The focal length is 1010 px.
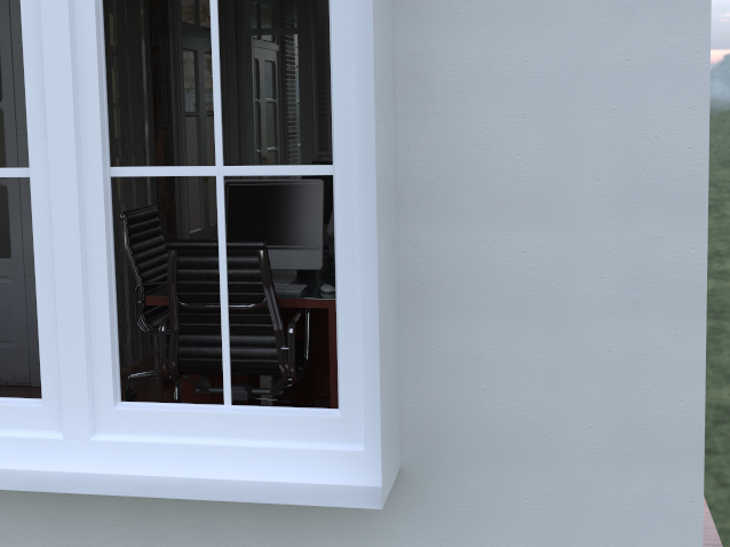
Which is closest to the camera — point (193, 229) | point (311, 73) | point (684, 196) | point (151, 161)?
point (684, 196)

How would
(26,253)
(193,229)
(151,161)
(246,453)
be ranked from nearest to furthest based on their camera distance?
1. (246,453)
2. (26,253)
3. (151,161)
4. (193,229)

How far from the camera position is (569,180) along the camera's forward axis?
228 centimetres

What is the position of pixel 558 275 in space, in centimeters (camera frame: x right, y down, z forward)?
(44, 0, 232)

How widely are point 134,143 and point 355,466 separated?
427 cm

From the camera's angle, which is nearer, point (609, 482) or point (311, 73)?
point (609, 482)

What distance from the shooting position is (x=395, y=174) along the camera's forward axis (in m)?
2.34

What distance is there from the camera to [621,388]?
2335 millimetres

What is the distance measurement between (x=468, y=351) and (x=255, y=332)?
2006mm

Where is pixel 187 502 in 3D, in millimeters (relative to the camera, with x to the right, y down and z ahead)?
(-446, 573, 2584)

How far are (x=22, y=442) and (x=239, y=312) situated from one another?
5.87 ft

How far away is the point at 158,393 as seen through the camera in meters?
5.65

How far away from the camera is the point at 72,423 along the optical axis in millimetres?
2456

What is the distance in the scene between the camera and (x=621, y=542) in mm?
2393

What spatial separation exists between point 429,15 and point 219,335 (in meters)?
2.32

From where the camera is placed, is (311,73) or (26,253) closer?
(26,253)

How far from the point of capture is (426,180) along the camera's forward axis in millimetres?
2340

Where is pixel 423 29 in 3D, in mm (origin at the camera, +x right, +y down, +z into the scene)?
(135, -557, 2283)

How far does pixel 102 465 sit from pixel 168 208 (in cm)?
432

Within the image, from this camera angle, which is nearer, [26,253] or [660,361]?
[660,361]

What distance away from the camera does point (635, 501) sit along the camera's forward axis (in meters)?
2.37

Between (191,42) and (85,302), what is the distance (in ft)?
16.5

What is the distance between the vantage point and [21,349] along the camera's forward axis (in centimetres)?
582
